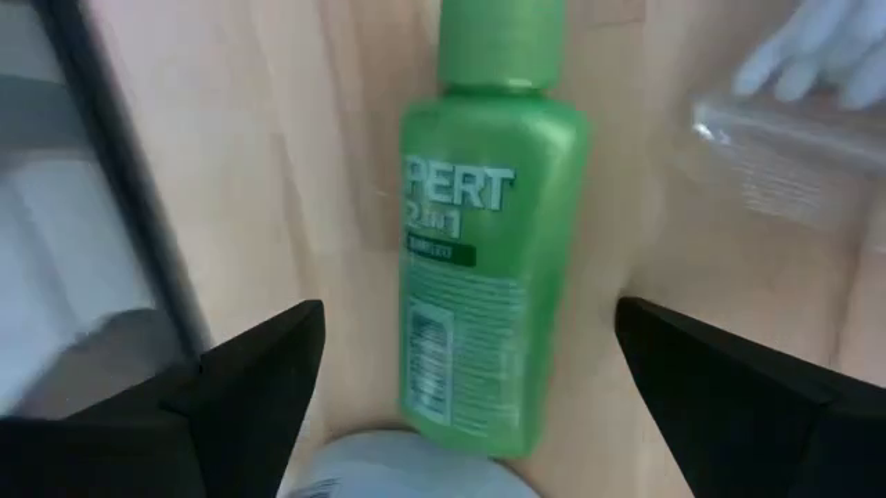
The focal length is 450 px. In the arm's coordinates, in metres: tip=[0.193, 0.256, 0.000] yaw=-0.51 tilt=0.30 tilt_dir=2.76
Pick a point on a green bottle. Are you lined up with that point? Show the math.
Green bottle: pixel (476, 263)
Spot straight below the gripper: (492, 304)
Offset right in the image ~ 0.002 m
Offset up in the image ~ 0.024 m
Image right, in the arm's axes = (cos(yaw), sin(yaw)) = (cos(-0.51), sin(-0.51)) = (0.873, -0.488)
Image up, in the arm's axes = (-sin(yaw), cos(yaw)) = (0.488, 0.873)
Move = offset right * image right + offset up * image up = 0.002 * (0.873, -0.488) + 0.024 * (0.488, 0.873) = (0.013, 0.020) m
Target = tip + move = (0.193, 0.256) + (0.013, 0.020) = (0.206, 0.276) m
Length of the move = sqrt(0.013**2 + 0.020**2) = 0.024 m
Lined up (within 0.02 m)? 0.024 >= 0.02, so no
